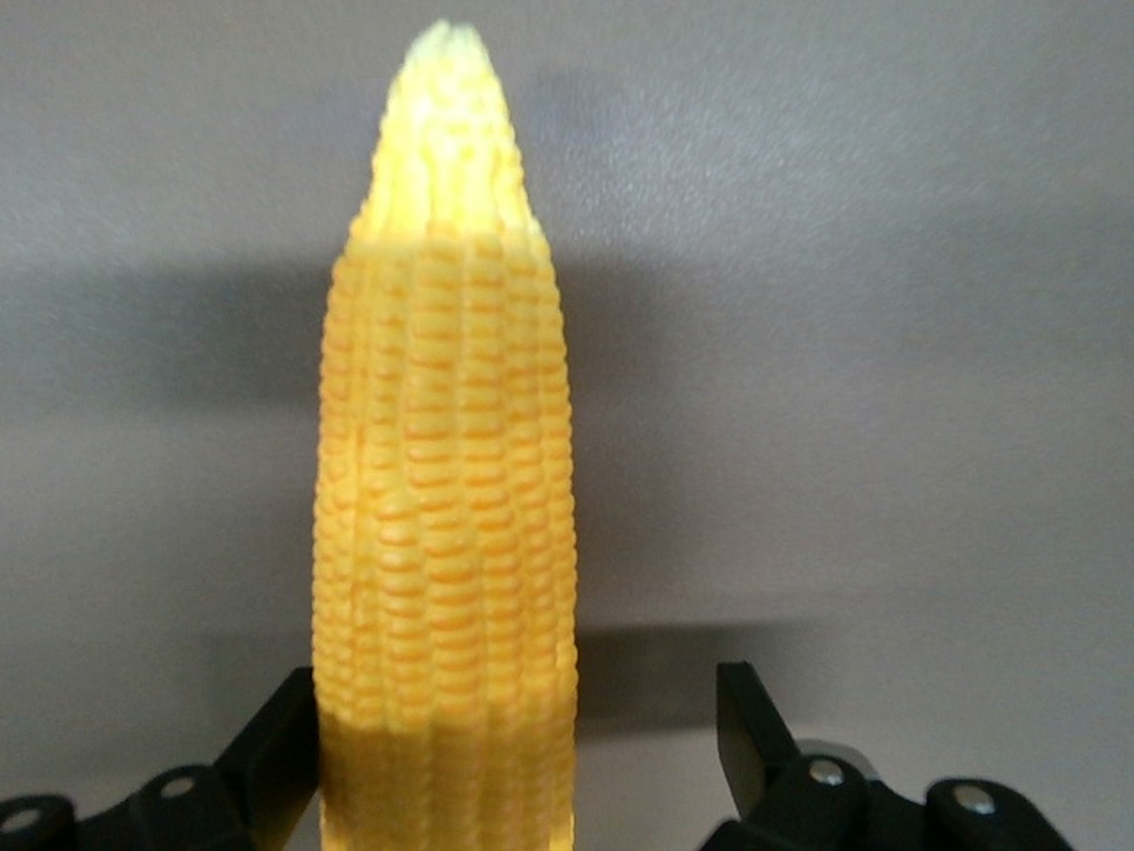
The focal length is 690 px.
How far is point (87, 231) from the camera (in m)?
0.132
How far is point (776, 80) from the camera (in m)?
0.127
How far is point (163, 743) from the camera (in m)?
0.159
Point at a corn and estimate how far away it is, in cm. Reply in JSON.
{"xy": [443, 444], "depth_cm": 10.9}
